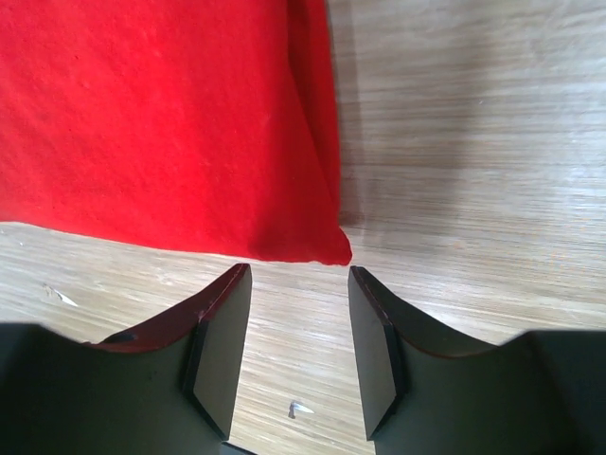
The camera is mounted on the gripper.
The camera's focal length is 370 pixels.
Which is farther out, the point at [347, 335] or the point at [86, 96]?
point at [347, 335]
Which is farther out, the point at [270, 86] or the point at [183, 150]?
point at [183, 150]
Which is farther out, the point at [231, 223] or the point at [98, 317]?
point at [98, 317]
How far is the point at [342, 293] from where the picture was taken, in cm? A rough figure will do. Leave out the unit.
18
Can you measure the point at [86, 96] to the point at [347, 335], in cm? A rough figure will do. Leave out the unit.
17
